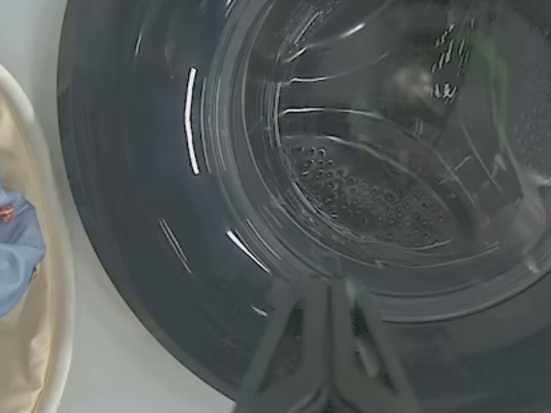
How far off is the point at (422, 257) from whoever took this picture?
Options: 52.7 cm | 107.9 cm
Answer:
52.7 cm
Give the depth of the point at (114, 163) relative to the camera.
Options: 50.7 cm | 22.5 cm | 33.8 cm
Answer:
50.7 cm
Which one is deeper in the image, the point at (378, 192) or the point at (548, 344)?
Options: the point at (378, 192) | the point at (548, 344)
Answer:
the point at (378, 192)
What is the depth value of the point at (160, 252)?
Options: 7.0 cm | 52.0 cm | 26.6 cm | 13.6 cm
Answer:
52.0 cm
Using depth, how far is the point at (332, 135) from the point at (378, 192)?
Options: 2.8 cm | 1.3 cm | 6.0 cm
Answer:
6.0 cm
I'd like to know the distance between the point at (274, 111) and the point at (160, 252).
Options: 29.4 cm | 7.3 cm | 14.7 cm
Answer:
14.7 cm
Please determine how far apart the point at (114, 163) and the point at (422, 257) are.
Options: 13.0 cm | 25.2 cm
Answer:
25.2 cm
